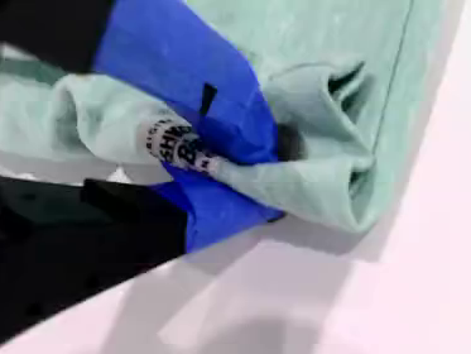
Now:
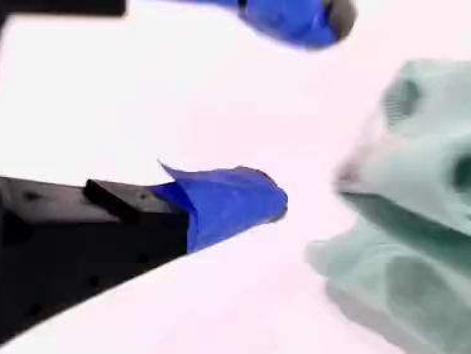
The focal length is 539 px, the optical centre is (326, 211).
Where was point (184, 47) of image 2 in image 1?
out of view
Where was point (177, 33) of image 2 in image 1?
out of view
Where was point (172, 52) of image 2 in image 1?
out of view
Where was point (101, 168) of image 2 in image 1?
out of view
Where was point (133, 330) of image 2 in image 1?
out of view
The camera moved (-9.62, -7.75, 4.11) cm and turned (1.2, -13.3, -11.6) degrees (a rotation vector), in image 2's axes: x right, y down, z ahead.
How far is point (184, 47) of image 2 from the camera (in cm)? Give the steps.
In image 1: out of view, so can't triangulate
Estimated depth ≈ 33.4 cm
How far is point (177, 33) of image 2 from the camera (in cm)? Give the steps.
In image 1: out of view, so can't triangulate
Estimated depth ≈ 34.7 cm
